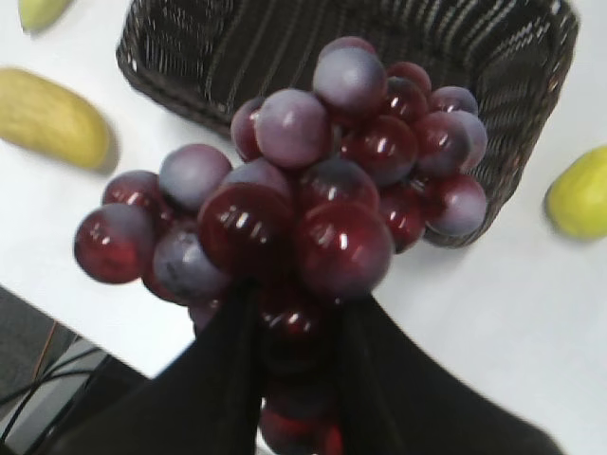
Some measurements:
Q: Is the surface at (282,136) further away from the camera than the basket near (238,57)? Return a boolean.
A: false
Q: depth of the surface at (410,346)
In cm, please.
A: approx. 8 cm
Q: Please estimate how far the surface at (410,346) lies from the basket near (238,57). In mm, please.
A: approx. 415 mm
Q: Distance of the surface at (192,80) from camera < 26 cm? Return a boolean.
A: false
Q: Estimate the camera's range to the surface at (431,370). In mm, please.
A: approx. 75 mm
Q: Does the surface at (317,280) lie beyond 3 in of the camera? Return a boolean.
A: true
